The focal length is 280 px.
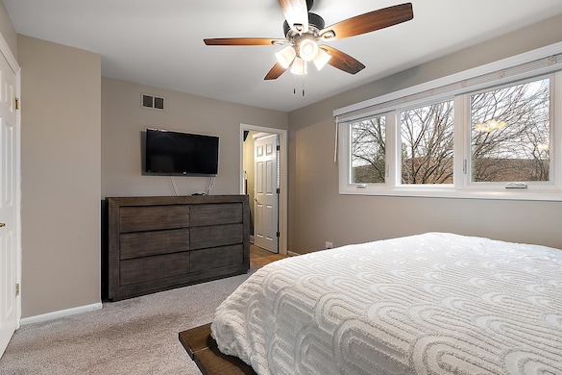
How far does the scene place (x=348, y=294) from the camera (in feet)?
3.00

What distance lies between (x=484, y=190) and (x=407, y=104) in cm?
112

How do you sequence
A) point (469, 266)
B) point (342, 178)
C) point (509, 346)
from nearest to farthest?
point (509, 346), point (469, 266), point (342, 178)

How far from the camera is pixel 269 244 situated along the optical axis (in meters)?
4.91

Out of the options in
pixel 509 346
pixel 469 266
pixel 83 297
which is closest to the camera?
pixel 509 346

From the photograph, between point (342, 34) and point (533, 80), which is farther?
point (533, 80)

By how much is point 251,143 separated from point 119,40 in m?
3.28

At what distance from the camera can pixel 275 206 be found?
475 cm

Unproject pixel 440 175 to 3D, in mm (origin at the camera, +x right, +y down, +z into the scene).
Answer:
(1563, -120, 2756)

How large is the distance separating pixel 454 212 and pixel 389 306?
213cm

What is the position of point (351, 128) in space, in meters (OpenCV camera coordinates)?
(0.92, -0.78, 3.67)

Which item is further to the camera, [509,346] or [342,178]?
[342,178]

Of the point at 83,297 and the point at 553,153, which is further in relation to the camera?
the point at 83,297

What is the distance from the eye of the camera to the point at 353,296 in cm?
90

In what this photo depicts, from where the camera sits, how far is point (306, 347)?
0.87 meters

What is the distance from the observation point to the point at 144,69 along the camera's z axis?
2875 millimetres

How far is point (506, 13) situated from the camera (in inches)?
77.6

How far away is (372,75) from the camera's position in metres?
3.07

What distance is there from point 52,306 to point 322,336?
2.60 metres

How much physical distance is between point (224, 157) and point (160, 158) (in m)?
0.88

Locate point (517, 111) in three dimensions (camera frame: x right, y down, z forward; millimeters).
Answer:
(1896, -615, 2252)

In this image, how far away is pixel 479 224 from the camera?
238 centimetres

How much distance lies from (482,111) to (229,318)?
264cm
